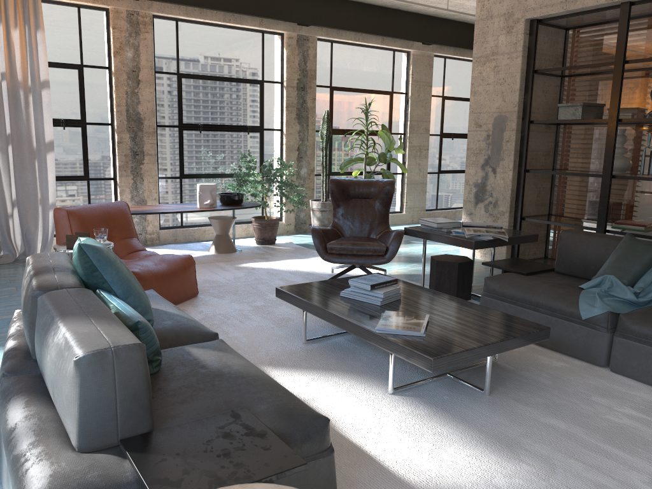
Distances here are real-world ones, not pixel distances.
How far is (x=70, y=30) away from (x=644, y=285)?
5997 mm

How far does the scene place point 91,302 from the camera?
2.12m

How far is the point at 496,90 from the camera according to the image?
611 centimetres

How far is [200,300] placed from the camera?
4.58 metres

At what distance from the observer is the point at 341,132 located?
830 centimetres

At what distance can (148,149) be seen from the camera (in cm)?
671

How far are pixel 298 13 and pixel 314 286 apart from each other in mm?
4763

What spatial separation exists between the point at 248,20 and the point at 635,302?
5634 mm

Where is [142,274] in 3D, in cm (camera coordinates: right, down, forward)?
(-134, 22, 411)

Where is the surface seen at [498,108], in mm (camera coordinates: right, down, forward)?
(1868, -1469, 6101)

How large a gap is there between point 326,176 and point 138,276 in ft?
13.2

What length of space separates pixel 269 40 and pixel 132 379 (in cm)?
651

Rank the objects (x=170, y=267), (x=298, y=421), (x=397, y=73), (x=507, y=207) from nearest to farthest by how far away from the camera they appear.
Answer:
(x=298, y=421) < (x=170, y=267) < (x=507, y=207) < (x=397, y=73)

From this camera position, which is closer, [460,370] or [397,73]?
[460,370]

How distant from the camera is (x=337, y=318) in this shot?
10.6 feet

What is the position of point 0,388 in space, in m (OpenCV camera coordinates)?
(-1.25, 0.55, 2.17)

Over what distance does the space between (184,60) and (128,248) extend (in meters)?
3.18

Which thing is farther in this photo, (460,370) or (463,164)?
(463,164)

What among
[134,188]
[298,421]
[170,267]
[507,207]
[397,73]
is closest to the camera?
[298,421]

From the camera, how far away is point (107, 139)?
6513 millimetres

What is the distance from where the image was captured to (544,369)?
3329mm

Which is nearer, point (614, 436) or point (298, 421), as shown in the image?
point (298, 421)

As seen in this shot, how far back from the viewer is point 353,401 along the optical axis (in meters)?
2.85
